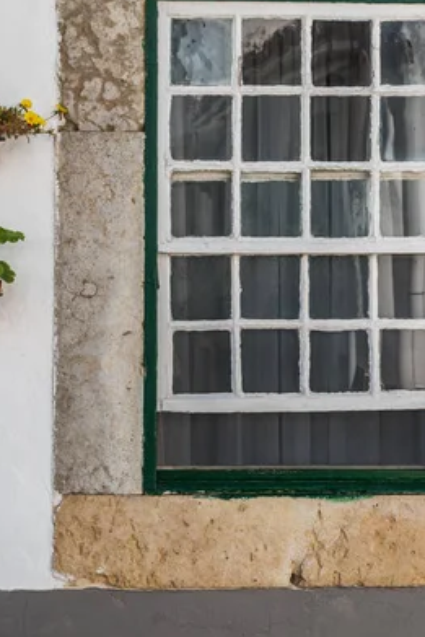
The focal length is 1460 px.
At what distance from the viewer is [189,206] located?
16.4 feet

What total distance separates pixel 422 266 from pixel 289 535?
40.3 inches

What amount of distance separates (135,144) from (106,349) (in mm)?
694

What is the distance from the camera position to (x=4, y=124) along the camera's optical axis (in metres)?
4.73

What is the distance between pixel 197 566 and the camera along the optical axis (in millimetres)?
4915

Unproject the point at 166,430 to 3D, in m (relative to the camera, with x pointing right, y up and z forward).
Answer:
(-0.16, -0.38, 5.02)

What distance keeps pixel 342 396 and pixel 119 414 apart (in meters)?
0.77

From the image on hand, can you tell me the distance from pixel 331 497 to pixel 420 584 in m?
0.42

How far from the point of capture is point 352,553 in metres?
4.94

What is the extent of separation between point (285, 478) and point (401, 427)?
437 millimetres

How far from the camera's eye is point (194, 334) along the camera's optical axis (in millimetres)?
5018

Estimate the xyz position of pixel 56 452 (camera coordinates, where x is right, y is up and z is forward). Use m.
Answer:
(-0.52, -0.44, 4.89)

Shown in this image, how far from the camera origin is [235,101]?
497 cm

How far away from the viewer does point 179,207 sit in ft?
16.4

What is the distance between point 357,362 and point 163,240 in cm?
79

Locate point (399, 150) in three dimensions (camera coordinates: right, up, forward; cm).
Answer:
(65, 58, 501)

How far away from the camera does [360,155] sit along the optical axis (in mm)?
5001

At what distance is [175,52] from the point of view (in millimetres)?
4969
